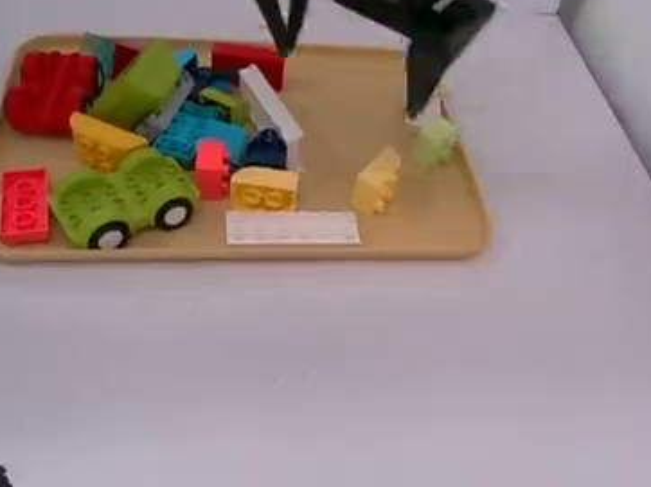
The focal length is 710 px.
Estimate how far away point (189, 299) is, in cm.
47.1
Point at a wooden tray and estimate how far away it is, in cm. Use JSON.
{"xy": [342, 94], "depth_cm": 64.9}
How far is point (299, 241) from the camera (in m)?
0.505
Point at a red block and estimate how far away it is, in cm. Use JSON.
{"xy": [24, 220], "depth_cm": 48.0}
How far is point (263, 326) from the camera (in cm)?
46.4
